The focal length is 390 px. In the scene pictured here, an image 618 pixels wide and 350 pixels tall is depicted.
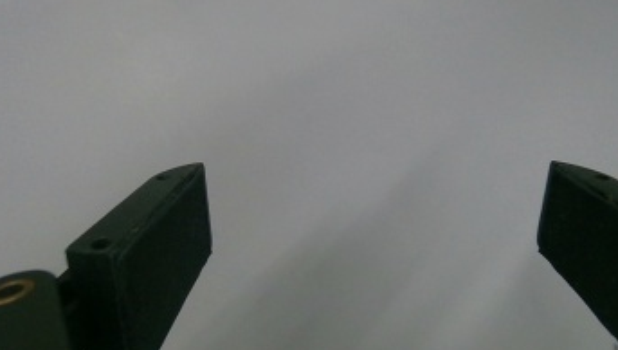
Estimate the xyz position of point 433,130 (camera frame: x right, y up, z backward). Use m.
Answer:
(0.054, 0.019, -0.166)

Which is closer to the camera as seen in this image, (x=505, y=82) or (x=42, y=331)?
(x=42, y=331)

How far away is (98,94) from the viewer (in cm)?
18.9

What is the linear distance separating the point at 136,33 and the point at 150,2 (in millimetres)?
24

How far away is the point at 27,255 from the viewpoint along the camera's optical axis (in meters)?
0.153

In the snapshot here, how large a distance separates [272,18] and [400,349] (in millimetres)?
168

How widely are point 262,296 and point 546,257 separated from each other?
9.0 cm

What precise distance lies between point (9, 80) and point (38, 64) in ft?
0.048

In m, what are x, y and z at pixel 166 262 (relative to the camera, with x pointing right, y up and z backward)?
(-0.028, -0.017, -0.079)

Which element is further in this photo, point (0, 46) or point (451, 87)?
point (0, 46)

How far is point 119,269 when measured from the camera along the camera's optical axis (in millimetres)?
65

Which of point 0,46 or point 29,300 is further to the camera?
point 0,46

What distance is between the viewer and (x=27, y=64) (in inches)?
7.94

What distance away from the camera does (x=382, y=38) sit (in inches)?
7.67

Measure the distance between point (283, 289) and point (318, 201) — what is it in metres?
0.036

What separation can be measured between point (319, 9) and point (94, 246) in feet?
0.584

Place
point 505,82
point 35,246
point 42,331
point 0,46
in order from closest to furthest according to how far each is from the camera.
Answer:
point 42,331 → point 35,246 → point 505,82 → point 0,46

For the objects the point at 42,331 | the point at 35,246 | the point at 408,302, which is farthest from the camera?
the point at 35,246

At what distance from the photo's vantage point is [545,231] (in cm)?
9.4

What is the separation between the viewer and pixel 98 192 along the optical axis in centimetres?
16.4

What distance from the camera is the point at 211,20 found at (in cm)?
20.9

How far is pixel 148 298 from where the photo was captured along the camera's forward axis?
73 millimetres

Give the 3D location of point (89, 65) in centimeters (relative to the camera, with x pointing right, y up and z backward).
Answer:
(-10.9, 5.5, -19.9)
